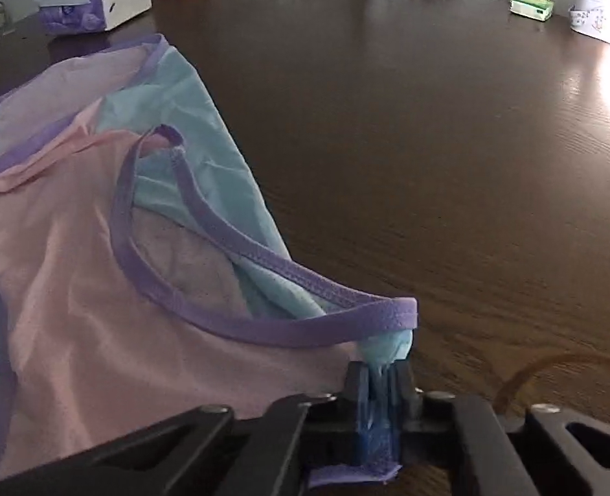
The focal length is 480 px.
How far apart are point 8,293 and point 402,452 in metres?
0.189

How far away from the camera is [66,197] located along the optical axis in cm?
25.1

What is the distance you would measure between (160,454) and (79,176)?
0.231m

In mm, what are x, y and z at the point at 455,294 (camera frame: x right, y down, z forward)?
(64, 20, 198)

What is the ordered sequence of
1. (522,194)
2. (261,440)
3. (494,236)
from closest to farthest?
(261,440) < (494,236) < (522,194)

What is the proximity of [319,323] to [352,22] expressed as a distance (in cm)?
41.3

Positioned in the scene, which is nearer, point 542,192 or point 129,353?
point 129,353

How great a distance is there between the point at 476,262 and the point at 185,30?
1.473 feet

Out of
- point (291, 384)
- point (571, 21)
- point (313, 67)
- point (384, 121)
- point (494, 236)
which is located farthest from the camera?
point (571, 21)

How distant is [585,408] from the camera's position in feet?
0.496

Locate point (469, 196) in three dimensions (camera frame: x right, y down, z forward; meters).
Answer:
(0.087, -0.028, 0.246)

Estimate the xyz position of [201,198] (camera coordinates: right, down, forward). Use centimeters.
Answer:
(-4.9, -2.3, 22.6)

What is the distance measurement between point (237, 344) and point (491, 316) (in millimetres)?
103

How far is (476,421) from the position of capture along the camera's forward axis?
0.272ft

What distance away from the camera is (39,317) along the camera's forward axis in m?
0.183

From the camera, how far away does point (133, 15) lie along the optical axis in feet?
1.883

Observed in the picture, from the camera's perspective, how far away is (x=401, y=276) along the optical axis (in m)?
0.208

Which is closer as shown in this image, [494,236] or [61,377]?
[61,377]

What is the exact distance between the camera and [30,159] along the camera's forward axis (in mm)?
283

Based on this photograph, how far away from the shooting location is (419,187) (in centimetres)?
25.4

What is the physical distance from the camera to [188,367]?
6.58 inches

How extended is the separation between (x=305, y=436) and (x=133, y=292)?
130mm
